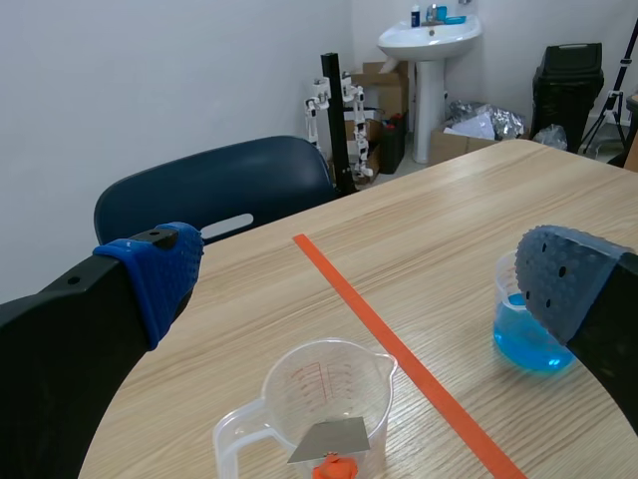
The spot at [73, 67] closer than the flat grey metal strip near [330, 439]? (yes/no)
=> No
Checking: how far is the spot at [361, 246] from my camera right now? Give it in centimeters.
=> 55.6cm
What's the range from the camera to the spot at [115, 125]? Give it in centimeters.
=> 102.6cm
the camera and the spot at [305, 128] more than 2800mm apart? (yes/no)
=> No
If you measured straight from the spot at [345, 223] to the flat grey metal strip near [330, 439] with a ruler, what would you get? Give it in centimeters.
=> 41.1cm
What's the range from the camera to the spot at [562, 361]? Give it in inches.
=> 13.8in
